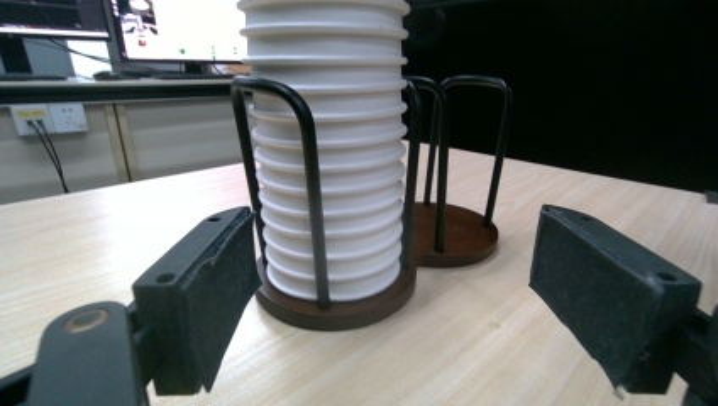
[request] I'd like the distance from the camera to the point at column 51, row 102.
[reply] 1.055 metres
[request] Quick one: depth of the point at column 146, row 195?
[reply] 0.414 metres
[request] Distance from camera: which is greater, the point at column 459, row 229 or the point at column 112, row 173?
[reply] the point at column 112, row 173
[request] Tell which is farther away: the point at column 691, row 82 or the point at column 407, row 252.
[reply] the point at column 691, row 82
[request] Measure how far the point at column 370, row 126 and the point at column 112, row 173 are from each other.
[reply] 1.437 metres
